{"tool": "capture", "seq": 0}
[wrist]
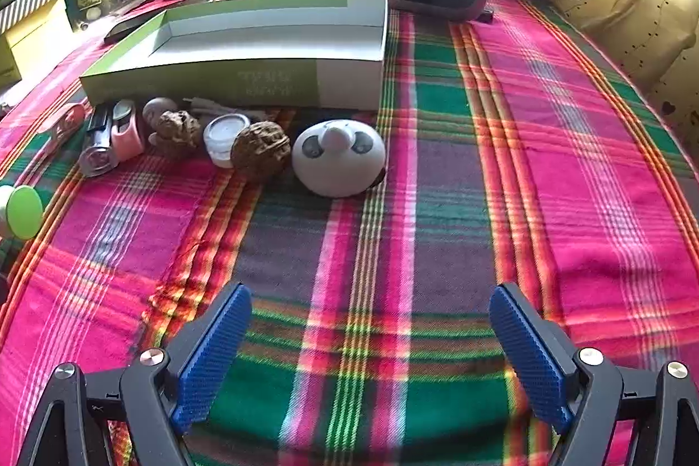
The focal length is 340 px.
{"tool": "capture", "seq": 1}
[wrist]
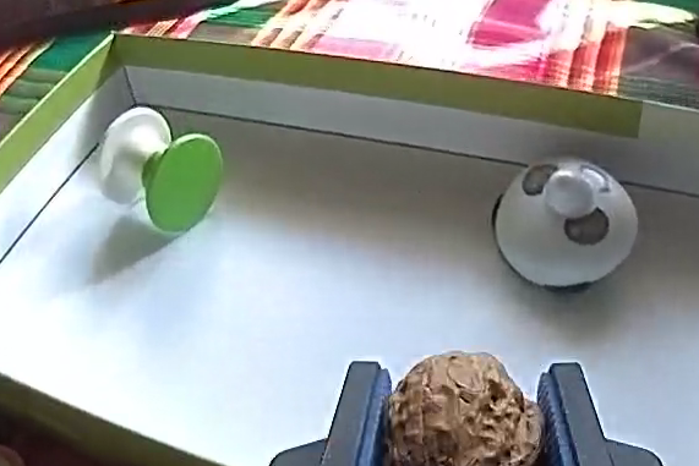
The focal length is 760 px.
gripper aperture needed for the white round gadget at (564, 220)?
~4.3 cm

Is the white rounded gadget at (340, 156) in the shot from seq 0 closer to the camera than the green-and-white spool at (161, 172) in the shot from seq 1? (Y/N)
Y

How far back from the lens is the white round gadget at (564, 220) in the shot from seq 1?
~21.6 cm

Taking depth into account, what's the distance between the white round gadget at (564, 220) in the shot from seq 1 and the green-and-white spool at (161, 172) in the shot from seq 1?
~12.3 cm

